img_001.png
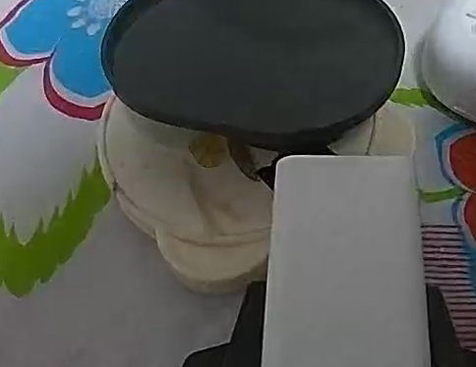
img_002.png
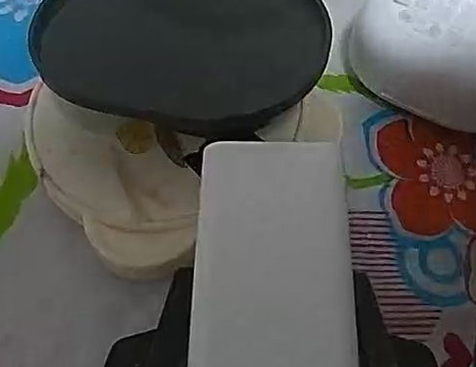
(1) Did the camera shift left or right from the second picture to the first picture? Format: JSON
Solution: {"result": "left"}
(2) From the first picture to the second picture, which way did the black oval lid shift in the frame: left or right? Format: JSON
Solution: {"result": "left"}
